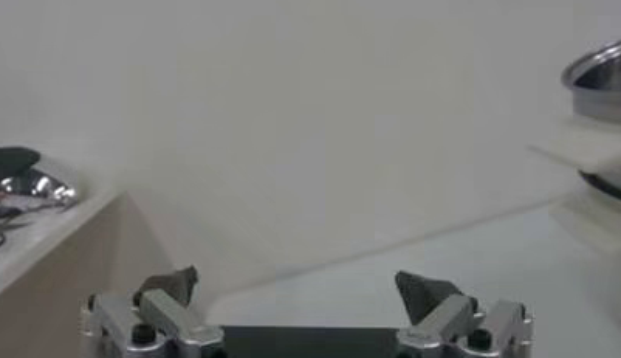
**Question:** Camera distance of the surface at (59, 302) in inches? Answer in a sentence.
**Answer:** From where the picture was taken, the surface at (59, 302) is about 31.0 inches away.

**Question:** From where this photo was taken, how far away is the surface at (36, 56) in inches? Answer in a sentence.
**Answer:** Seen from the camera, the surface at (36, 56) lies at a depth of 26.5 inches.

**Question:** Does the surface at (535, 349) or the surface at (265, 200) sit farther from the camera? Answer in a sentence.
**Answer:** In terms of distance to the camera, between the surface at (535, 349) and the surface at (265, 200) the larger belongs to the surface at (265, 200).

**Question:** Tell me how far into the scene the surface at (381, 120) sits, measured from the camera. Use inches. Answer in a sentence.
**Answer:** The camera is separated from the surface at (381, 120) by 27.1 inches.

